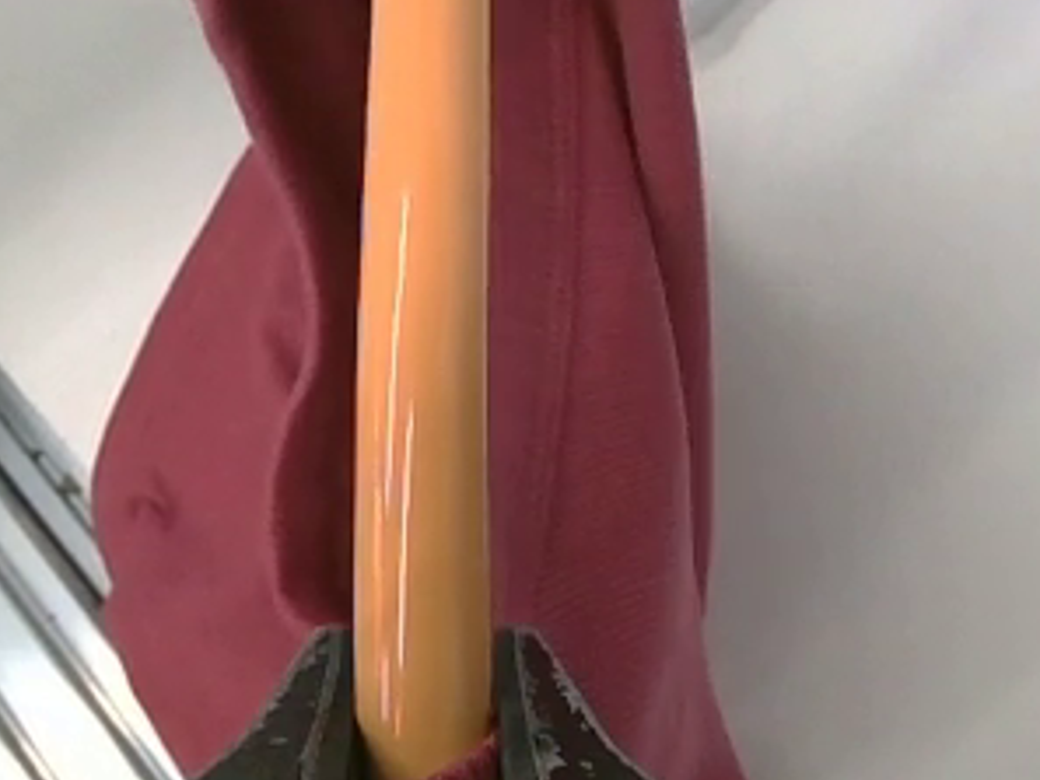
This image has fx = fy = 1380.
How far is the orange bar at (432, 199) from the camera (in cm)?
12.3
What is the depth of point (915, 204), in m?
0.453
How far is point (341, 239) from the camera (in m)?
0.173
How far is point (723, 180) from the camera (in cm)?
47.2
